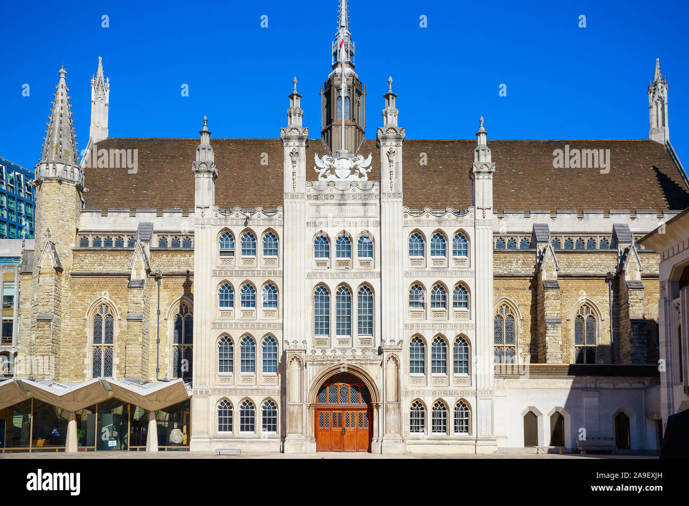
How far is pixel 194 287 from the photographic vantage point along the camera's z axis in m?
42.5

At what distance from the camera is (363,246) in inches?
1679

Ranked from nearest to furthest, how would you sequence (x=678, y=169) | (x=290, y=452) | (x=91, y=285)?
(x=290, y=452) → (x=91, y=285) → (x=678, y=169)

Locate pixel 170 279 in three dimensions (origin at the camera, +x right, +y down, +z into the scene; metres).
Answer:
(-9.47, 1.43, 48.75)

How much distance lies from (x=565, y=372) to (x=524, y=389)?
7.10 feet

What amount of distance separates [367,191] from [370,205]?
661mm

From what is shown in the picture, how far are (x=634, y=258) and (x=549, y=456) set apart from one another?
47.1 ft

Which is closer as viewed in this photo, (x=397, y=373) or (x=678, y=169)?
(x=397, y=373)

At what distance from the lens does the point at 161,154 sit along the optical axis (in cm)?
5753

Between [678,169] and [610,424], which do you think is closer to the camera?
[610,424]

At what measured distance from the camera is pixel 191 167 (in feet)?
185

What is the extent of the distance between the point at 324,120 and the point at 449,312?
1934cm

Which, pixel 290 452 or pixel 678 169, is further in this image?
pixel 678 169

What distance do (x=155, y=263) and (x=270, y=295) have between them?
32.5 ft

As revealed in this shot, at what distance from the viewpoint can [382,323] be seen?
1642 inches

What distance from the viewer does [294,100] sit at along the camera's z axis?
44.1 m

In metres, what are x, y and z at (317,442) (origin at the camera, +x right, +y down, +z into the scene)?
(-1.25, 8.65, 40.91)

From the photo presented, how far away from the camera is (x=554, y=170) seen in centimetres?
5656

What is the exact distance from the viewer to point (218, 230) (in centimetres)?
4269

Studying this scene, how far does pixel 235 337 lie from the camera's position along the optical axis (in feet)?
138

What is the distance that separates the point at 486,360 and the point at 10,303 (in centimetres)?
3582

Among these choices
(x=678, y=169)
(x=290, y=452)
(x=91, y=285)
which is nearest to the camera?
(x=290, y=452)

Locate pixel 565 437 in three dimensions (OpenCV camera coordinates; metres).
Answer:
(10.45, 8.75, 42.34)
